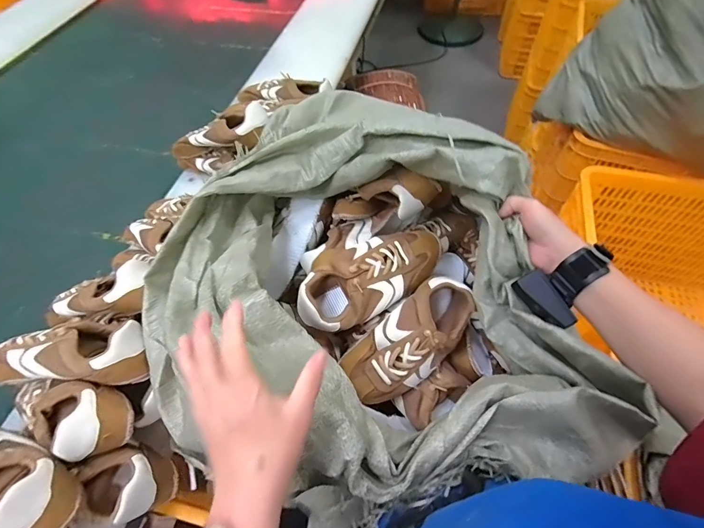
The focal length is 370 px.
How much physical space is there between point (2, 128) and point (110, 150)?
378mm

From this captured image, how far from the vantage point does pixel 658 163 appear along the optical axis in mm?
867

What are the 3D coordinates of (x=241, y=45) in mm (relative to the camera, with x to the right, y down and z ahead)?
(-365, -724, 1209)

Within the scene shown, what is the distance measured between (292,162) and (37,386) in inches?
18.28

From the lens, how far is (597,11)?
1.333m

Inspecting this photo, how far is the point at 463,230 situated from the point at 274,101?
0.556m

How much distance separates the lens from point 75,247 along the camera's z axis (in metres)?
0.783

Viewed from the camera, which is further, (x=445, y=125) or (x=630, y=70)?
(x=630, y=70)

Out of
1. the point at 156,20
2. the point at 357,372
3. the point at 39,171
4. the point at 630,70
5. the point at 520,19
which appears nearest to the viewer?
the point at 357,372

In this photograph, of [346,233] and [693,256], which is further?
[693,256]

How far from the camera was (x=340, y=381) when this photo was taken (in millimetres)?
361

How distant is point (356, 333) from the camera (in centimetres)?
53.1

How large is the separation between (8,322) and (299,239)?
58.3 centimetres

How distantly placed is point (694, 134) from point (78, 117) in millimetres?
1526

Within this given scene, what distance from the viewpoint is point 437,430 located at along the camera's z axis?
36.9 centimetres

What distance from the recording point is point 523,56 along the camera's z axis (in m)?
2.109

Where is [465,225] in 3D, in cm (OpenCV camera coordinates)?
(20.4, -6.9, 66.9)

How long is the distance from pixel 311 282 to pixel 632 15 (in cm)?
90.6

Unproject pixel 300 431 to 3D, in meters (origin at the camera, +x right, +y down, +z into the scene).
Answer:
(-0.038, 0.124, 0.277)

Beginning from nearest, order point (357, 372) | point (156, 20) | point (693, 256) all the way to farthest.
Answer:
point (357, 372) → point (693, 256) → point (156, 20)

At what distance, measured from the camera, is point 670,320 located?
346mm

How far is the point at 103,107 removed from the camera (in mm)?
1074

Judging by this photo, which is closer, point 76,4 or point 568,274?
point 568,274
